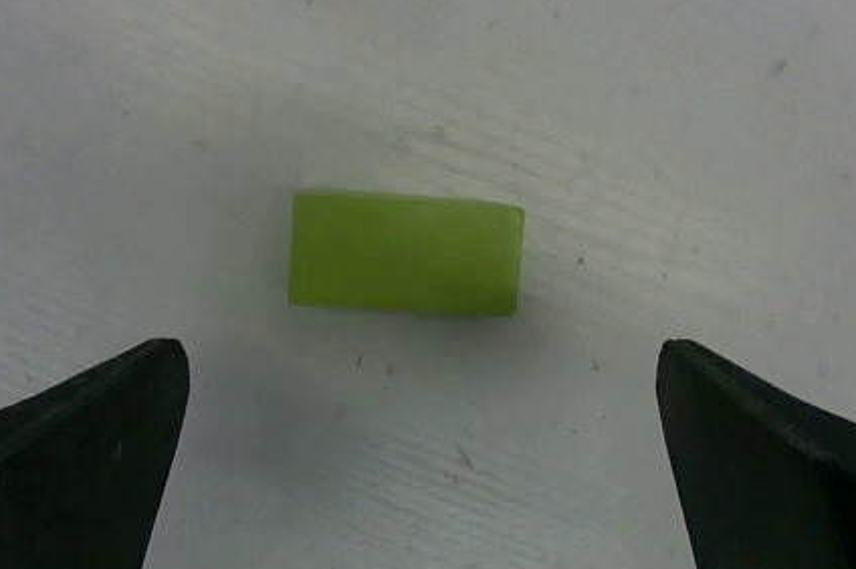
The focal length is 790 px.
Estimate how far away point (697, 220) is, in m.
0.208
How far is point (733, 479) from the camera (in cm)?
11.0
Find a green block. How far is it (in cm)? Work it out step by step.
Location: (384, 251)
Edge pixels: (291, 246), (520, 260)
Size in pixels = sqrt((520 - 291)^2 + (260 - 246)^2) = 229 px
True size: about 5.1 cm
Depth = focal length * true size / size in pixels = 790 * 5.1 / 229 = 17.6 cm
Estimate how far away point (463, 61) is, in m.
0.195
